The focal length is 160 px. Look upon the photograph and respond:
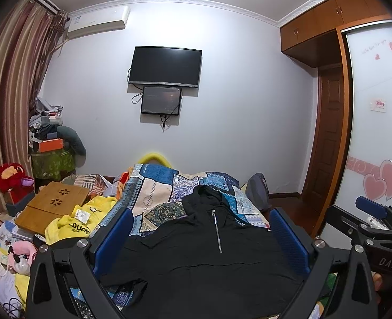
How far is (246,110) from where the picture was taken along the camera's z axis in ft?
5.79

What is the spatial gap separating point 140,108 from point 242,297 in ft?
5.70

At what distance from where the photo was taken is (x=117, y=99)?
1542 mm

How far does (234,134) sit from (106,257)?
184.2cm

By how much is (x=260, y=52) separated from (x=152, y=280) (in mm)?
2278

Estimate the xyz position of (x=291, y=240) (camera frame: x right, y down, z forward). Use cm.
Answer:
(5.6, 4.8, 7.6)

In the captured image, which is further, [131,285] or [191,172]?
[191,172]

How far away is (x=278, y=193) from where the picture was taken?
212.2 cm

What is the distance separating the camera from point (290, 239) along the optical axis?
78mm

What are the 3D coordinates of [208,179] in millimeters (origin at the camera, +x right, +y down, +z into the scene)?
(75, 123, 1006)

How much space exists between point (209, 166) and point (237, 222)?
123.3 centimetres

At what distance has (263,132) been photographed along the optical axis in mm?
1857

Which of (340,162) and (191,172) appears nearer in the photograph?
(340,162)

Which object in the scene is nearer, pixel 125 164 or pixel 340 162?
pixel 340 162

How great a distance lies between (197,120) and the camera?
171.9 cm

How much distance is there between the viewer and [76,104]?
1457 mm

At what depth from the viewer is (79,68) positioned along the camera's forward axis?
4.441ft
